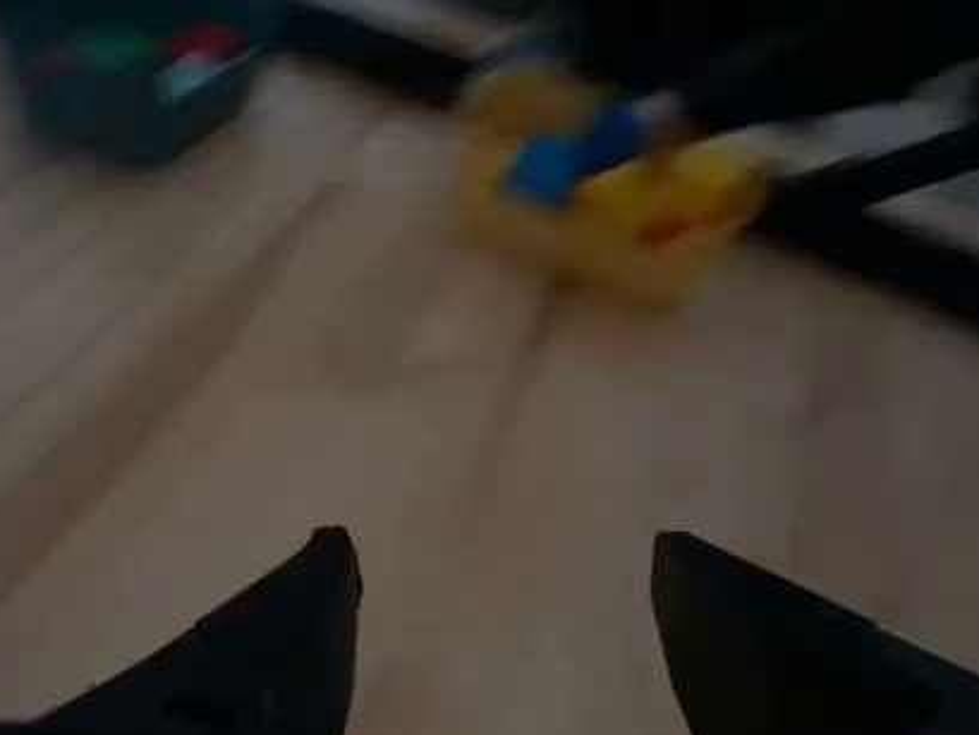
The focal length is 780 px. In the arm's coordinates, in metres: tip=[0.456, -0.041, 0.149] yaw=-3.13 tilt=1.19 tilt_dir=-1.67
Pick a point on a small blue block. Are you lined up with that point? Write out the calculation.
Small blue block: at (544, 175)
Spot straight below the gripper: below the image
Offset right in the image: about 0.058 m
Offset up in the image: about 0.307 m
Image right, in the arm's axes = (cos(yaw), sin(yaw)) = (cos(-3.13), sin(-3.13)) = (-1.000, -0.012)
Image up, in the arm's axes = (-sin(yaw), cos(yaw)) = (0.012, -1.000)
Move = offset right * image right + offset up * image up = 0.058 * (-1.000, -0.012) + 0.307 * (0.012, -1.000) = (-0.054, -0.308) m
New position = tip + move = (0.456, -0.041) + (-0.054, -0.308) = (0.402, -0.349) m
Distance to move = sqrt((-0.054)^2 + (-0.308)^2) = 0.313 m
Lined up (within 0.02 m)? 0.313 >= 0.02, so no
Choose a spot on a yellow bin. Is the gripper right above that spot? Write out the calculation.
Yellow bin: at (527, 99)
Spot straight below the gripper: below the image
Offset right in the image: about 0.050 m
Offset up in the image: about 0.378 m
Image right, in the arm's axes = (cos(yaw), sin(yaw)) = (cos(-3.13), sin(-3.13)) = (-1.000, -0.012)
Image up, in the arm's axes = (-sin(yaw), cos(yaw)) = (0.012, -1.000)
Move = offset right * image right + offset up * image up = 0.050 * (-1.000, -0.012) + 0.378 * (0.012, -1.000) = (-0.045, -0.379) m
New position = tip + move = (0.456, -0.041) + (-0.045, -0.379) = (0.411, -0.420) m
Distance to move = sqrt((-0.045)^2 + (-0.379)^2) = 0.382 m
Lined up (within 0.02 m)? 0.382 >= 0.02, so no
